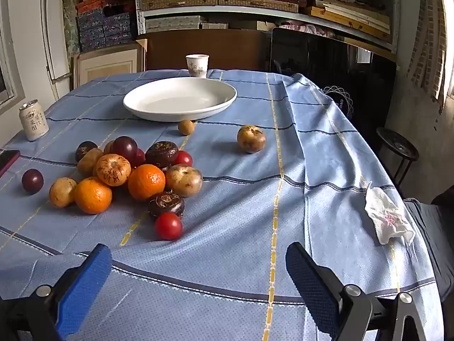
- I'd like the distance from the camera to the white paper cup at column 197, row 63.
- 23.6 in
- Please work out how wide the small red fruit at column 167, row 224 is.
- 1.1 in
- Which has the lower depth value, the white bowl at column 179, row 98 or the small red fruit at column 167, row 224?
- The small red fruit
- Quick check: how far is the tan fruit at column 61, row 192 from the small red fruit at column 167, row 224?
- 5.6 in
